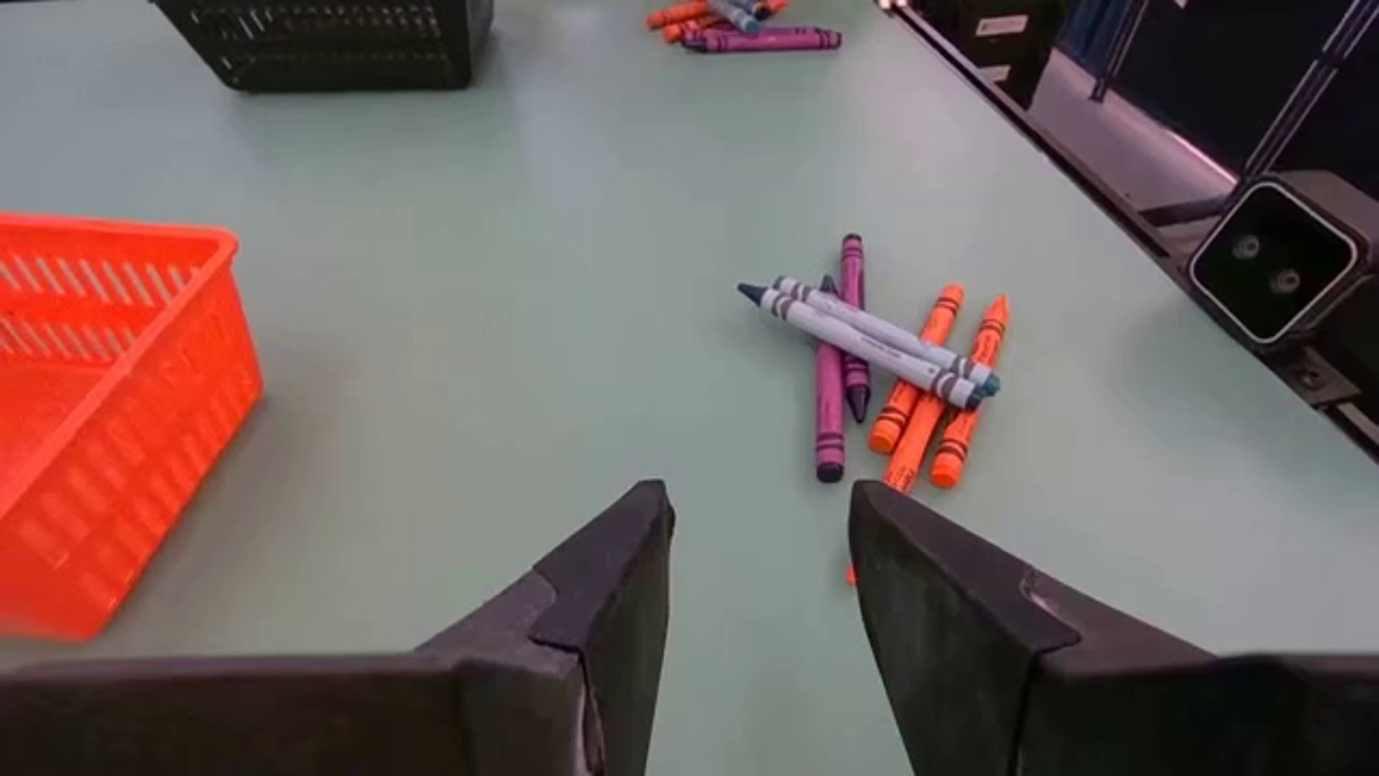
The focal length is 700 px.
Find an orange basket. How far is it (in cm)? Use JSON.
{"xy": [132, 380], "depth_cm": 16.9}
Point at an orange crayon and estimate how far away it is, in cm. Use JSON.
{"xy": [944, 475], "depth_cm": 20.7}
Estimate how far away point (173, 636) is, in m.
0.18
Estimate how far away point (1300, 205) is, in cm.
21.7
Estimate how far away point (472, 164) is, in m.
0.34
